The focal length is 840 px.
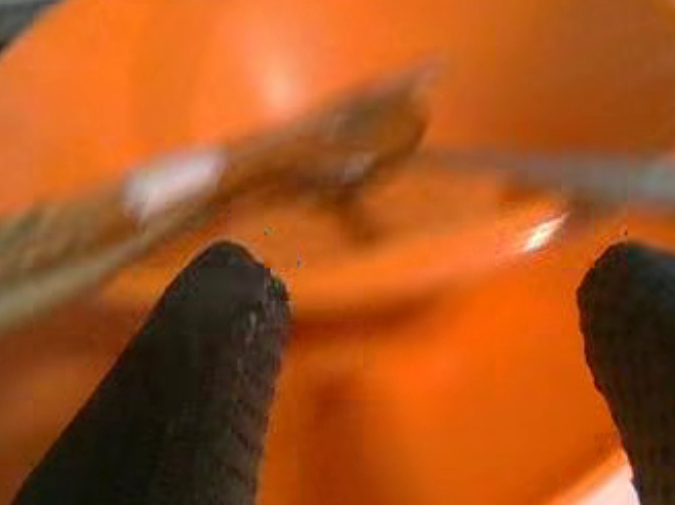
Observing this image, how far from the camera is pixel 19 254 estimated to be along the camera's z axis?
137 mm

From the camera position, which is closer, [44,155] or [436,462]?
[436,462]

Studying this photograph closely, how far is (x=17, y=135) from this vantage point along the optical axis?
8.34 inches

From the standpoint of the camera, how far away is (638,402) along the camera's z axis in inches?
3.48

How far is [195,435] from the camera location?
0.070 metres

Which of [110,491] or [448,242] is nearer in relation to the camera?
[110,491]

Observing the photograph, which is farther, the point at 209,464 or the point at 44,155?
the point at 44,155

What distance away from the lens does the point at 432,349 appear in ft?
0.633

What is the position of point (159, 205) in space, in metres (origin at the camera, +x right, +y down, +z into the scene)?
(-0.033, -0.009, 0.157)

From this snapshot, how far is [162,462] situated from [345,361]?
0.429ft

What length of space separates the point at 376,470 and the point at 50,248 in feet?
0.252

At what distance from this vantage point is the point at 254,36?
27.2 centimetres

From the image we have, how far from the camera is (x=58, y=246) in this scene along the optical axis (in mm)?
140

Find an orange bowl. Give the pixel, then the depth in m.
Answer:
(292, 19), 0.272 m

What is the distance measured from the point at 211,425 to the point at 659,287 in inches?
1.90

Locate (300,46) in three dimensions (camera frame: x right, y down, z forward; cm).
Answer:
(-1.2, -6.8, 27.1)

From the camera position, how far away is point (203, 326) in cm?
8.2

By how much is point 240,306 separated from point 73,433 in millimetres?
24
